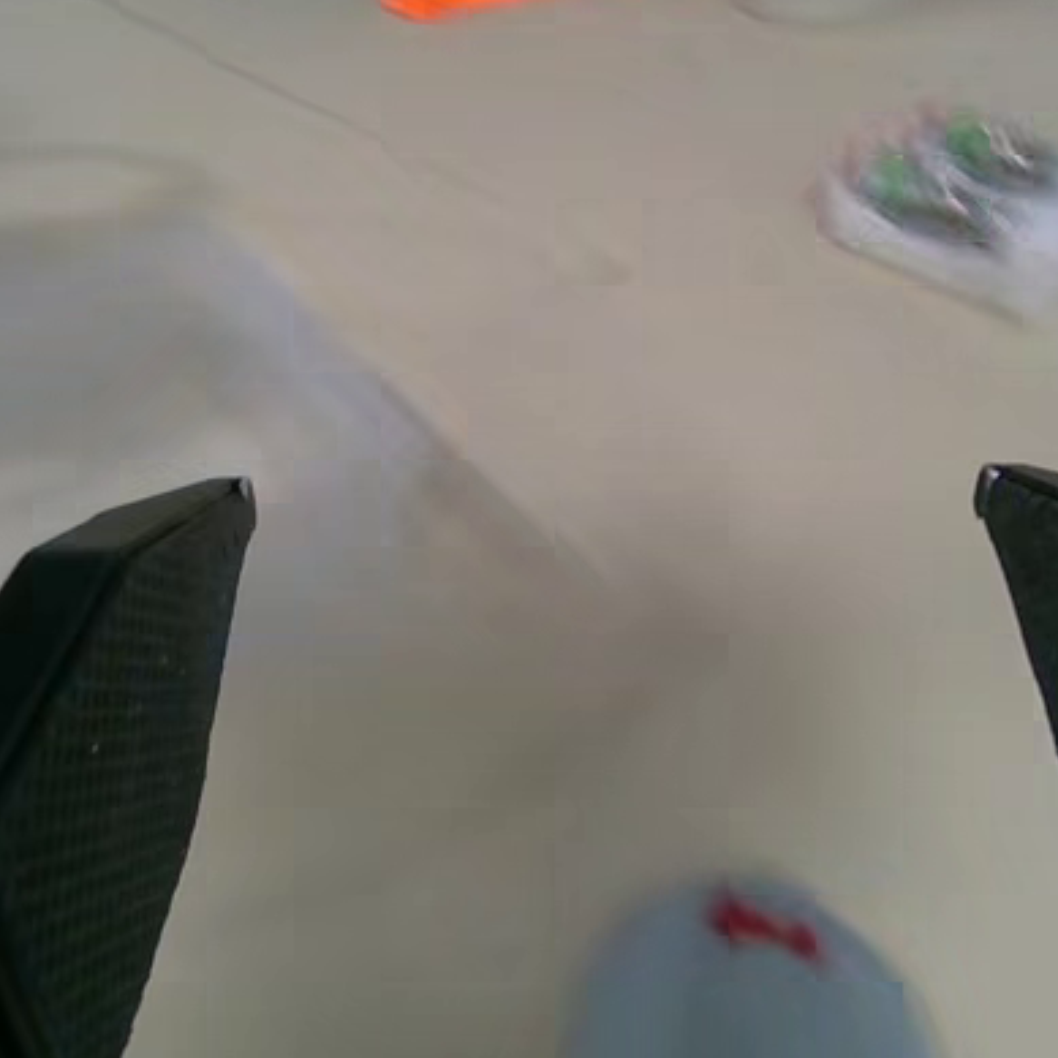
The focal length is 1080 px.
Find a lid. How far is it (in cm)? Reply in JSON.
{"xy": [746, 1002], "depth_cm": 15.8}
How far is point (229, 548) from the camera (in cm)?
9.7
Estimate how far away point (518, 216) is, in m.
0.359
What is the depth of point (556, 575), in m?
0.231
